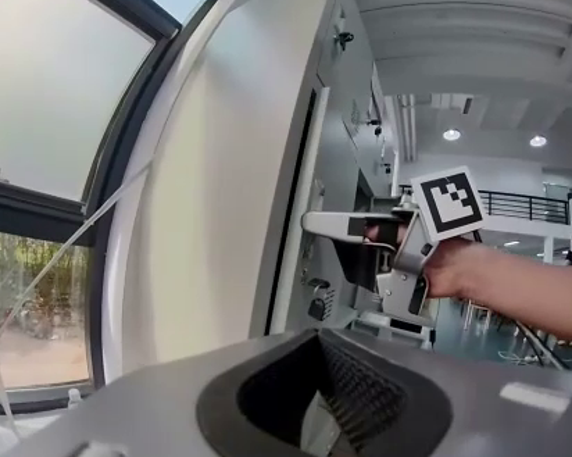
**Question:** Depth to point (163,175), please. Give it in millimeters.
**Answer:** 428 millimeters

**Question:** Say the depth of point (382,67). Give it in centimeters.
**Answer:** 148.6 centimeters

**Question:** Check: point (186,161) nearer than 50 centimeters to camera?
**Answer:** Yes

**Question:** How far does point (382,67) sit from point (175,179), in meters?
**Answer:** 2.043 meters

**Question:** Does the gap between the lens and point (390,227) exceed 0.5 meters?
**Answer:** No

